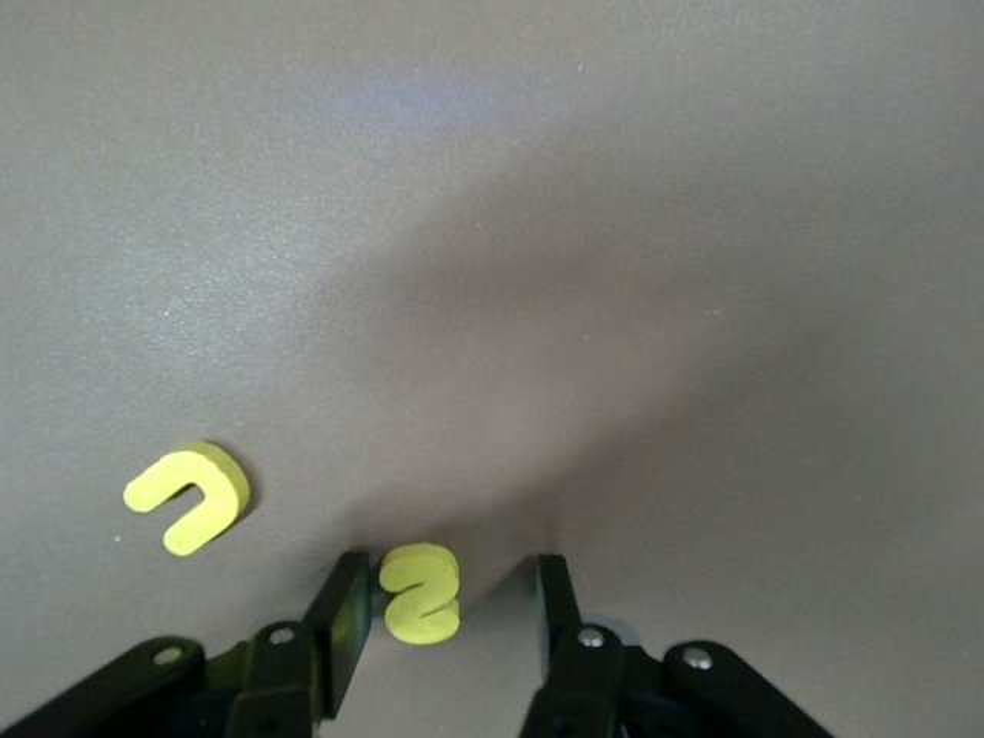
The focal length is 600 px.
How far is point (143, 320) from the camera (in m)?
0.144
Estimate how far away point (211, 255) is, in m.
0.142
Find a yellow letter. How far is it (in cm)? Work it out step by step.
Pixel: (418, 572)
Opposite edges: (419, 545), (419, 643)
Apparent size = 643 − 545 = 98 px
Real size ≈ 2.5 cm
Distance from the camera = focal length × real size / apparent size = 600 × 2.5 / 98 = 15.3 cm
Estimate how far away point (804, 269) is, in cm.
14.7
